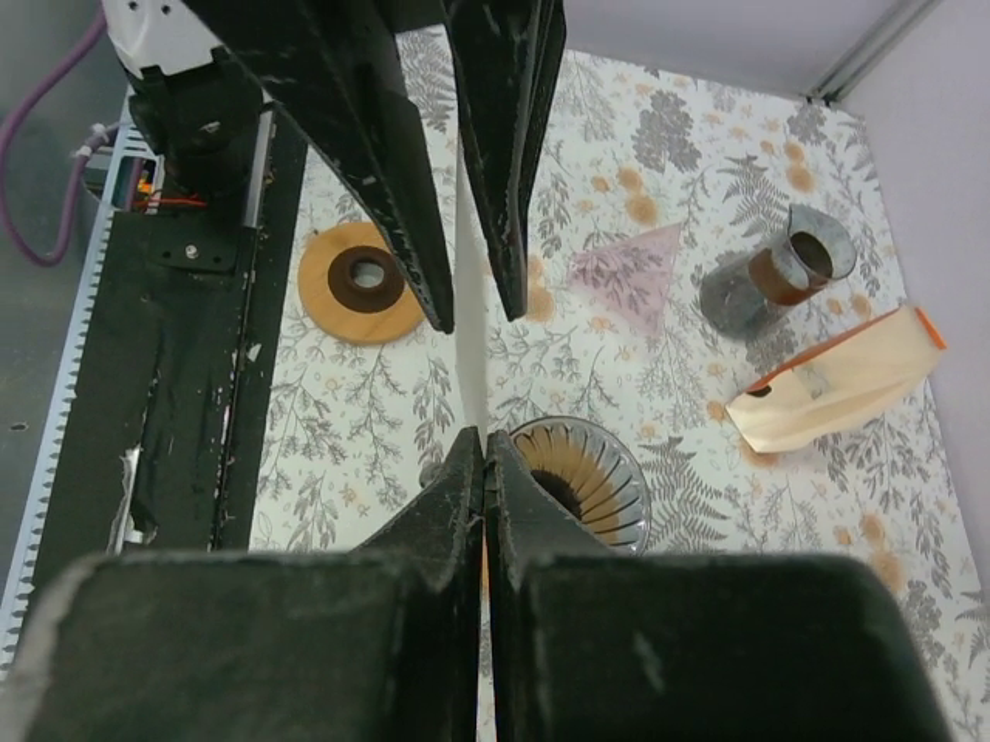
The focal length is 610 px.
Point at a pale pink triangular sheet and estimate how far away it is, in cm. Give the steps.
Location: (627, 274)
Edges: (571, 259), (671, 281)
Size in pixels = √((671 - 571)² + (281 - 259)²) = 102 px
Actual size ≈ 11.2 cm
Distance from the camera = focal length · actual size / size in pixels = 610 · 11.2 / 102 = 67.0 cm
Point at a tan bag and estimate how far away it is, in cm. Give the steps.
Location: (832, 387)
Edges: (820, 345), (860, 424)
Size in pixels = √((860 - 820)² + (424 - 345)²) = 89 px
Actual size ≈ 8.0 cm
Distance from the camera = focal length · actual size / size in pixels = 610 · 8.0 / 89 = 54.8 cm
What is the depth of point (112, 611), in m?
0.032
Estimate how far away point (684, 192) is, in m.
0.692
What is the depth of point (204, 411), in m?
0.484
